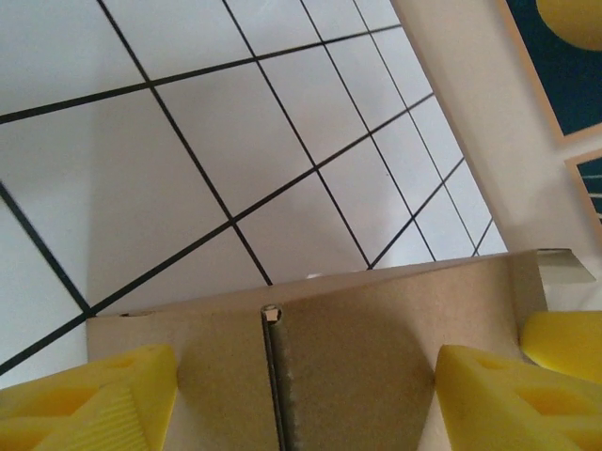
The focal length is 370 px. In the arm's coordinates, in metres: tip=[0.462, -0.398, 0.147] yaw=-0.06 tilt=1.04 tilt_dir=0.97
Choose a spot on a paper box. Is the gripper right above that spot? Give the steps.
Paper box: pixel (357, 349)
Spot straight below the gripper: (304, 362)
Offset right in the image ≈ -0.002 m
Offset up in the image ≈ 0.002 m
Image right, in the arm's axes = (cos(yaw), sin(yaw)) = (cos(-0.06), sin(-0.06)) = (0.998, -0.060)
Image up, in the arm's axes = (-sin(yaw), cos(yaw)) = (0.060, 0.998)
Move = offset right × image right + offset up × image up = -0.002 × (0.998, -0.060) + 0.002 × (0.060, 0.998) = (-0.002, 0.002) m
Target = tip + move = (0.462, -0.398) + (-0.002, 0.002) = (0.460, -0.396) m
Distance to move = √((-0.002)² + 0.002²) = 0.003 m
Lined up (within 0.02 m)? 0.003 < 0.02, so yes
